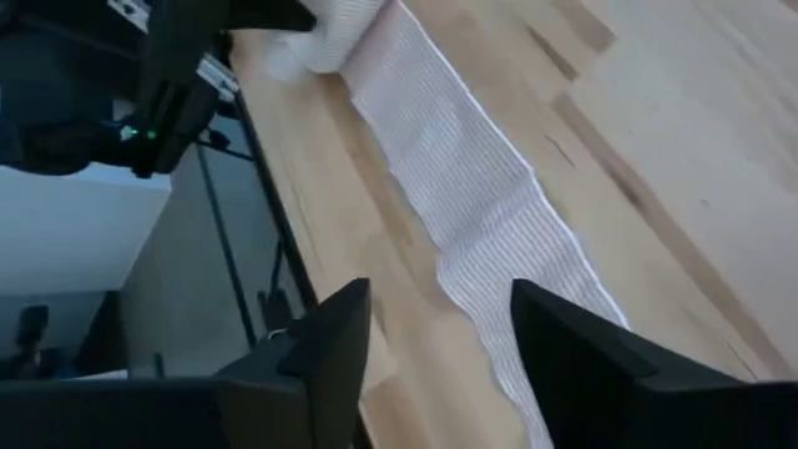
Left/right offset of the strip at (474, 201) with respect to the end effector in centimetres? 3.1 cm to the right
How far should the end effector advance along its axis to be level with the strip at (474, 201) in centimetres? 13.6 cm
